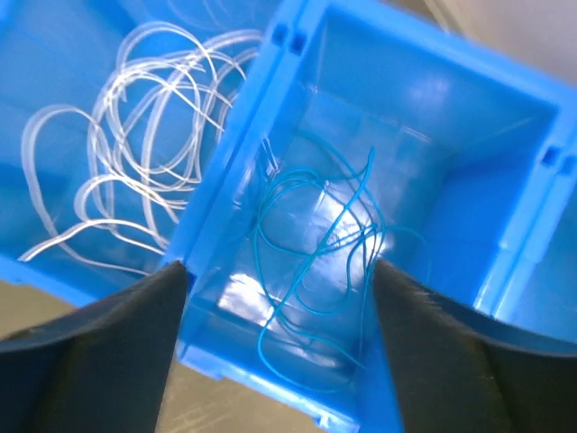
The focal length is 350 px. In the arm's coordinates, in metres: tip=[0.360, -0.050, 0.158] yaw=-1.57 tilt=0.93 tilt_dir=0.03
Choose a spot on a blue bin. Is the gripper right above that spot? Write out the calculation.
Blue bin: pixel (470, 131)
Going straight down, the gripper lands at: (287, 254)
Gap right in the image ≈ 0.126 m
Gap up in the image ≈ 0.088 m
Image right, in the arm's axes = (cos(yaw), sin(yaw)) = (cos(-1.57), sin(-1.57)) = (0.001, -1.000)
Image up, in the arm's axes = (-sin(yaw), cos(yaw)) = (1.000, 0.001)
Move = gap right × image right + gap up × image up = 0.126 × (0.001, -1.000) + 0.088 × (1.000, 0.001) = (0.088, -0.126) m
Goal = tip + move = (0.360, -0.050) + (0.088, -0.126) = (0.448, -0.176) m
Length of the move = √(0.088² + (-0.126)²) = 0.154 m
Lined up (within 0.02 m)? 0.154 ≥ 0.02, so no
